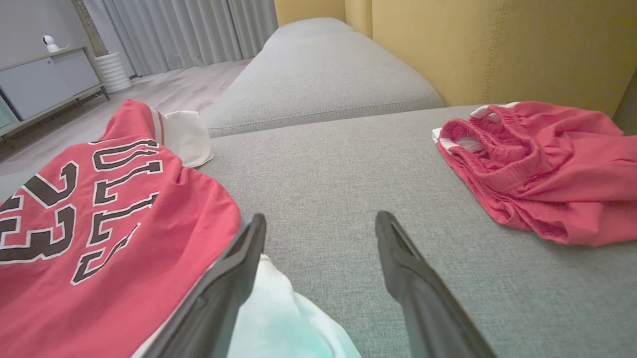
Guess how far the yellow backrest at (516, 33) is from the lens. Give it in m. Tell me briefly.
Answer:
Somewhere near 0.451 m.
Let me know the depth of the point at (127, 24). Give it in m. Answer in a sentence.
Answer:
The camera is 3.272 m from the point at (127, 24).
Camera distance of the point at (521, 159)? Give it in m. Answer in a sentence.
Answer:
I'd say 0.209 m.
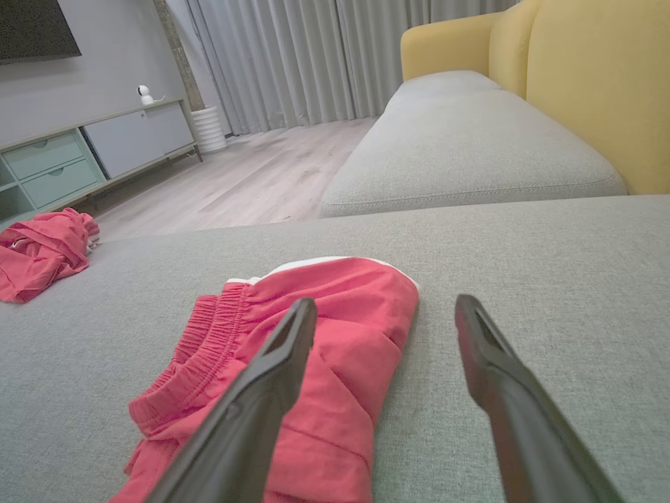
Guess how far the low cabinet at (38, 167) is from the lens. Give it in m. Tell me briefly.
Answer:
Somewhere near 1.948 m.
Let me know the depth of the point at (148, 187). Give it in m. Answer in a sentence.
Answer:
The camera is 2.668 m from the point at (148, 187).
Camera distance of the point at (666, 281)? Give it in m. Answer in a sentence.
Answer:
I'd say 0.220 m.
